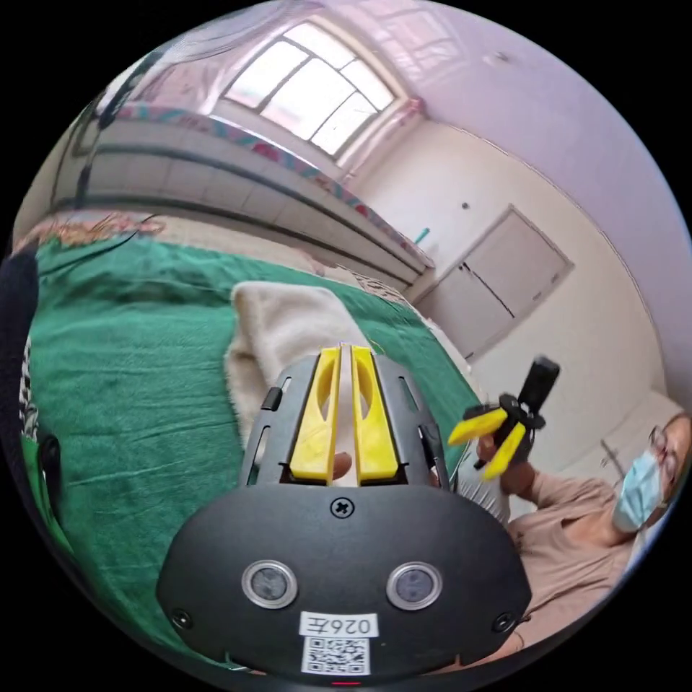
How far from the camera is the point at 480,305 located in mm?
2488

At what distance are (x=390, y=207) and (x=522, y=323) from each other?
2849 mm

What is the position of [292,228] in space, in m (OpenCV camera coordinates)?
(-0.385, -0.849, 1.303)

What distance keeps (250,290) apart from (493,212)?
3494 millimetres

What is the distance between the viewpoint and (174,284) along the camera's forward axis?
0.339m

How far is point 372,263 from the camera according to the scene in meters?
2.153

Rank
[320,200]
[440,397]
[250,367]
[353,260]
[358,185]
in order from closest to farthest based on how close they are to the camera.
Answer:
[250,367] → [440,397] → [320,200] → [353,260] → [358,185]

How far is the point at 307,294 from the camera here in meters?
0.477

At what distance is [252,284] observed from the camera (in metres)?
0.345

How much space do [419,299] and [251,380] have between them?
10.267 feet

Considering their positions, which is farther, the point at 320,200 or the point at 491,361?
the point at 491,361

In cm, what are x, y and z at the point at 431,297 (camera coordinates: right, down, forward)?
(132.2, -75.3, 292.9)

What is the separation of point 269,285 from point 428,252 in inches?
124.44

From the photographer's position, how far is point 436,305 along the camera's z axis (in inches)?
114.36

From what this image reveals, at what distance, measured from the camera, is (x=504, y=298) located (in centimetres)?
226.2

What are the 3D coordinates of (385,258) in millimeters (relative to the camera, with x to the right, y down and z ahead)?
(456, -1011, 2207)

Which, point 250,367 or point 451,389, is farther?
point 451,389

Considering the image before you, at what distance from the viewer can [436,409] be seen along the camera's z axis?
0.715m

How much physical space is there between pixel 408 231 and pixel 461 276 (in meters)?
1.148

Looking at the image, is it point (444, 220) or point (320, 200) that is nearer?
point (320, 200)

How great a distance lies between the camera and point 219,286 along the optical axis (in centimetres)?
42.5

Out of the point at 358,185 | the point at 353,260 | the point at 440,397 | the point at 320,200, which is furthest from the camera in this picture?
the point at 358,185

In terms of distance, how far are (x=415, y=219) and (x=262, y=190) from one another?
2.778m
